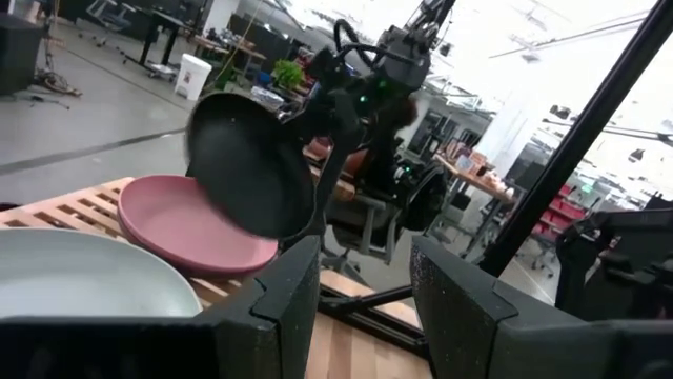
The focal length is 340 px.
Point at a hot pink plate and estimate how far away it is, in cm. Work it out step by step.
Location: (169, 219)
Opposite edges: (128, 184), (245, 272)
Apparent span = sqrt((245 - 128)^2 + (272 - 184)^2) = 146 px
Physical span: about 18.3 cm
Depth = focal length * physical span / apparent span = 340 * 18.3 / 146 = 42.6 cm
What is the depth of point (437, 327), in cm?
8.2
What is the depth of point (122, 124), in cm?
348.6
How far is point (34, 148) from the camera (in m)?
2.421
